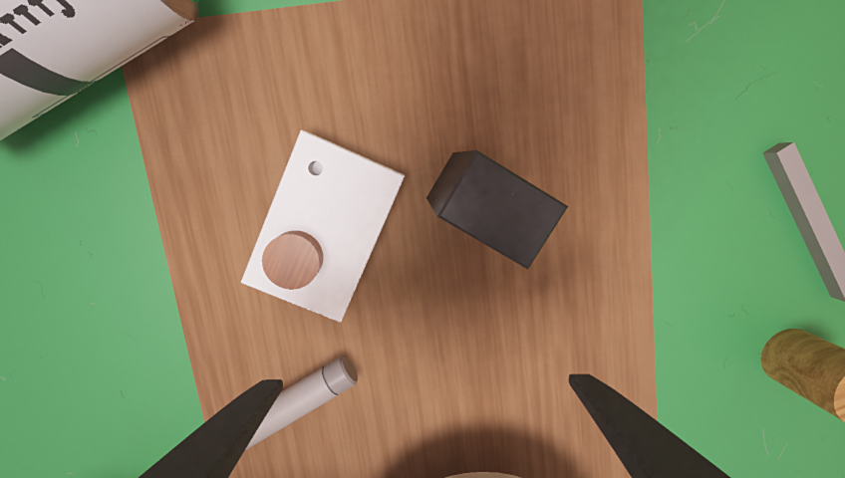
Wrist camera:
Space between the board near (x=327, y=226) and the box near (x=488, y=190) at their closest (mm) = 13
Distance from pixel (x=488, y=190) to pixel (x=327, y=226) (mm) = 78
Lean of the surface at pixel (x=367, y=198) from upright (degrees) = 90
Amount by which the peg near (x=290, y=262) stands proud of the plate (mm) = 10
